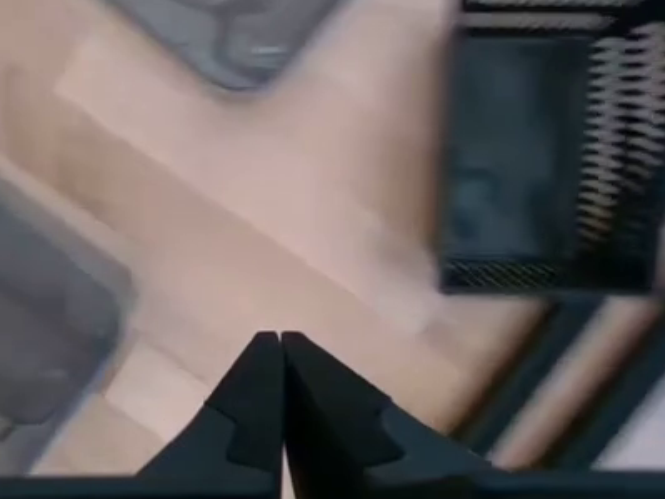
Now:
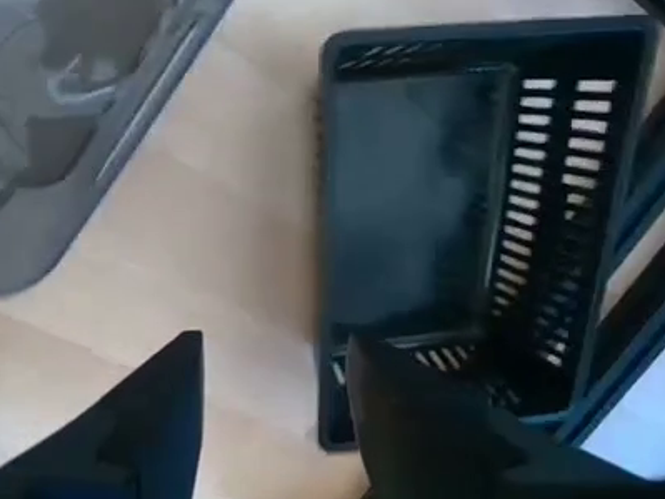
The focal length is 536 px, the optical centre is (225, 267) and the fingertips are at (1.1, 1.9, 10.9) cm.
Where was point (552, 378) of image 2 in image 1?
[628, 266]
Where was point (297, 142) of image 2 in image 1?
[423, 81]
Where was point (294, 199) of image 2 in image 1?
[420, 127]
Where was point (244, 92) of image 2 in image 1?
[380, 35]
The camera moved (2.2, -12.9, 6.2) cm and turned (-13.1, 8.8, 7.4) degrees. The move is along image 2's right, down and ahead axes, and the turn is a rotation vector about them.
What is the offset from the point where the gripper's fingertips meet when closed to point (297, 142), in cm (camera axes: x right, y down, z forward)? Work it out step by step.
Same point in image 1: (423, 81)
Lens distortion: small
With the camera's turn undone = (423, 81) rotated by (13.1, -8.8, -7.4) degrees = (316, -81)
Parallax in y = -81 - 142 = -223 px
Pixels from centre = -81 - 267 = -348 px
Depth = (focal length * move down - pixels from centre * move ahead) / parallax = (536 * (-12.9) - (-348) * 6.2) / (-223) = (-6914.4 - (-2157.6)) / (-223) = -4756.8 / (-223) = 21.3 cm
Right of the camera = (x - centre x) * depth / focal length = (297 - 225) * 21.3 / 536 = 2.9 cm
Down from the camera = (y - centre y) * depth / focal length = (142 - 267) * 21.3 / 536 = -5.0 cm
Offset = (right, down, depth) - fingertips = (2.9, -5.0, 21.3) - (1.1, 1.9, 10.9) = (1.8, -6.9, 10.4) cm
Would the fingertips close on that exact spot? no
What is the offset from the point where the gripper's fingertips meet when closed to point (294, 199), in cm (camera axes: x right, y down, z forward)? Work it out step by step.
Same point in image 1: (420, 127)
Lens distortion: small
With the camera's turn undone = (420, 127) rotated by (13.1, -8.8, -7.4) degrees = (316, -26)
Parallax in y = -26 - 199 = -225 px
Pixels from centre = -26 - 267 = -293 px
Depth = (focal length * move down - pixels from centre * move ahead) / parallax = (536 * (-12.9) - (-293) * 6.2) / (-225) = (-6914.4 - (-1816.6)) / (-225) = -5097.8 / (-225) = 22.7 cm
Right of the camera = (x - centre x) * depth / focal length = (294 - 225) * 22.7 / 536 = 2.9 cm
Down from the camera = (y - centre y) * depth / focal length = (199 - 267) * 22.7 / 536 = -2.9 cm
Offset = (right, down, depth) - fingertips = (2.9, -2.9, 22.7) - (1.1, 1.9, 10.9) = (1.8, -4.8, 11.8) cm
Would the fingertips close on that exact spot? no
